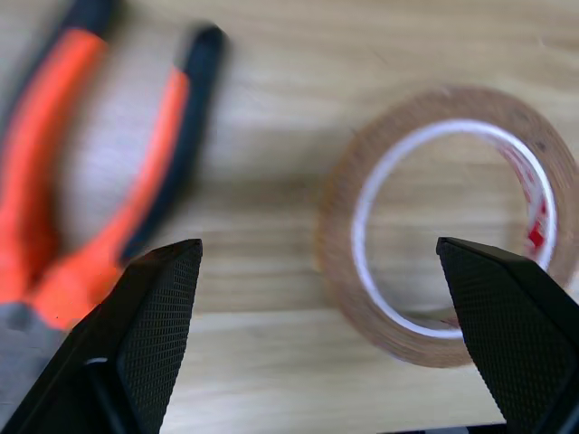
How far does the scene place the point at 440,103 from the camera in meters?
0.136

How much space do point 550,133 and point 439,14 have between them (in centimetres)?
6.7

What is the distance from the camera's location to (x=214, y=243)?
0.428ft

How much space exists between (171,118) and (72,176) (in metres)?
0.038

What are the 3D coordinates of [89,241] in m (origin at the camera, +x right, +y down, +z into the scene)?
(-0.067, 0.008, 0.120)

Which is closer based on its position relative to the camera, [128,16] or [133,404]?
[133,404]

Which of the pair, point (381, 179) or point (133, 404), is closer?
point (133, 404)

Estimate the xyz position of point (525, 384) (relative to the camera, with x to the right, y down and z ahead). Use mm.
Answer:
(45, 31, 67)

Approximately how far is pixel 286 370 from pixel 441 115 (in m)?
0.118

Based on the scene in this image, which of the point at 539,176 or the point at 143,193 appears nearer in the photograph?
the point at 143,193

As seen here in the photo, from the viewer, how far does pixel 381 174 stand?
0.136m

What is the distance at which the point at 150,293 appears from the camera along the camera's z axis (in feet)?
0.220

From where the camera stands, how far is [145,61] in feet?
0.383

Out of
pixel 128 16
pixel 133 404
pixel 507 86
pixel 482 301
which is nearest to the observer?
pixel 133 404

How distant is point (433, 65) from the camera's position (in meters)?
0.136

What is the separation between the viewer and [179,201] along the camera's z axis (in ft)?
0.413

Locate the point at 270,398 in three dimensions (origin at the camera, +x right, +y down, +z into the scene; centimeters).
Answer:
(-0.7, 7.2, 14.3)

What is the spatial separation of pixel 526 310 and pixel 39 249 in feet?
0.434

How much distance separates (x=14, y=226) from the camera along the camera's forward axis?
0.349 feet

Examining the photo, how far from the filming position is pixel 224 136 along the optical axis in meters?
0.126

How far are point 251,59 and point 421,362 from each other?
13.5cm

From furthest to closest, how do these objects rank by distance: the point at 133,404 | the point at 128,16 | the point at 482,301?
the point at 128,16, the point at 482,301, the point at 133,404
